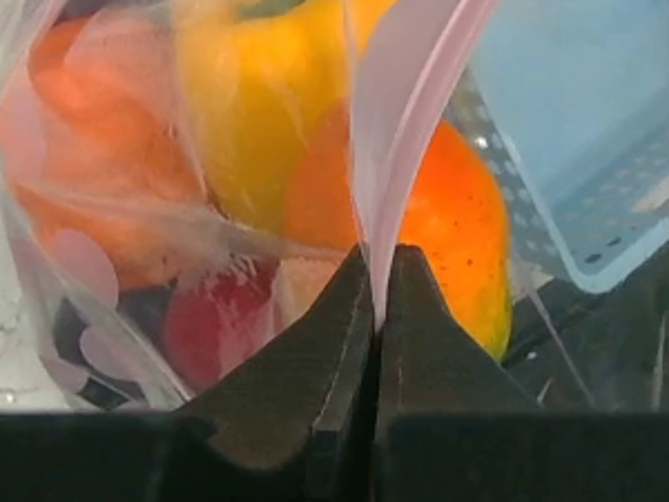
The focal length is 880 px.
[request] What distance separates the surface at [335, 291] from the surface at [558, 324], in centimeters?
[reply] 40.7 cm
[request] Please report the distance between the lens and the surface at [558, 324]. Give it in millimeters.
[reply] 503 mm
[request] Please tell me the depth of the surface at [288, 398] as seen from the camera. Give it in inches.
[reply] 3.4 in
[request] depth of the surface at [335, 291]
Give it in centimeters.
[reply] 11.9 cm
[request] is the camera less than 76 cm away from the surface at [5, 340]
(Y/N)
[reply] Y
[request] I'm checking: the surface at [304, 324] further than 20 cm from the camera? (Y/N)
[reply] N
